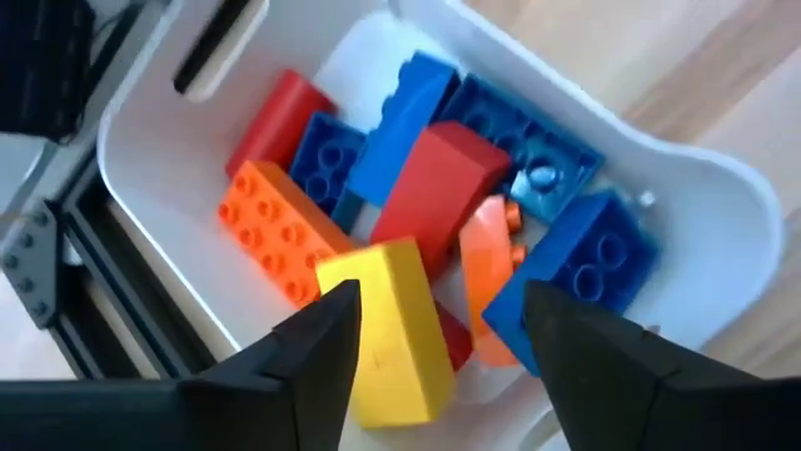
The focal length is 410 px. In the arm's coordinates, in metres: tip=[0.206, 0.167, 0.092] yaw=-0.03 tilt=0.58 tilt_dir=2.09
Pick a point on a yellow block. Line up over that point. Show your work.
Yellow block: pixel (389, 332)
Where the gripper would land: (474, 295)
Offset right in the picture ≈ -0.025 m
Offset up in the picture ≈ -0.012 m
Picture right, in the arm's axes = (cos(yaw), sin(yaw)) = (cos(-0.03), sin(-0.03)) = (1.000, -0.030)
Picture up, in the arm's axes = (-sin(yaw), cos(yaw)) = (0.030, 1.000)
Move = offset right · picture right + offset up · picture up = -0.025 · (1.000, -0.030) + (-0.012) · (0.030, 1.000) = (-0.025, -0.011) m
Target = tip + move = (0.206, 0.167) + (-0.025, -0.011) = (0.181, 0.156) m
Distance to move = √((-0.025)² + (-0.011)²) = 0.027 m
Already lined up (within 0.02 m)? 0.027 ≥ 0.02, so no
